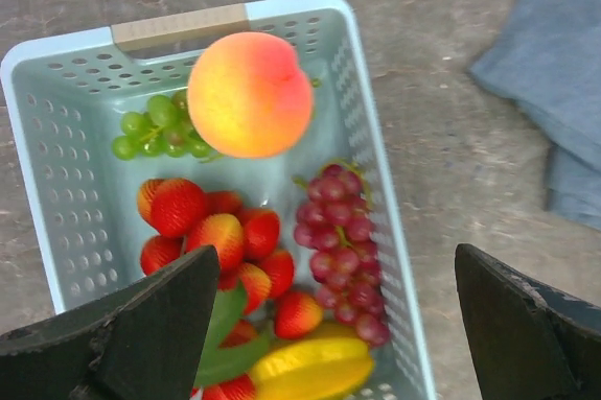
Q: depth check: the basket at pixel x=70, y=85 vs the peach at pixel x=249, y=88, which is farther
Use a full sentence.
A: Of the basket at pixel x=70, y=85 and the peach at pixel x=249, y=88, the more remote from the camera is the basket.
Q: How wide must the gripper open to fit around the peach at pixel x=249, y=88? No need to be exact. Use a full sentence.
A: The width across the peach at pixel x=249, y=88 works out to 7 centimeters.
